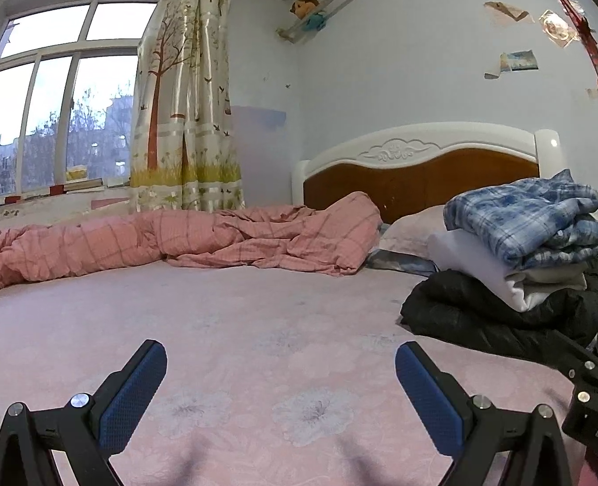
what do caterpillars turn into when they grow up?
caterpillars turn into butterflies or moths.

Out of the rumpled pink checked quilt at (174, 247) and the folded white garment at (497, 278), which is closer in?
The folded white garment.

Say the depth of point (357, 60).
125.9 centimetres.

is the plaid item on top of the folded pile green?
no, the plaid item on top of the pile is blue.

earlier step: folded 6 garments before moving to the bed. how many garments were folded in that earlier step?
6 garments were folded in the earlier step.

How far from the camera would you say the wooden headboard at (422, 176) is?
102.7 centimetres.

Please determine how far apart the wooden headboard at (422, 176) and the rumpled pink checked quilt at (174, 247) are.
100.7 centimetres.

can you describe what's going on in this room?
it's a bedroom seen from over a bed, with two gripper fingers reaching in from the bottom. there's a rumpled quilt across the far side of the bed and a pile of folded things on the right. a window with a patterned curtain is on the left.

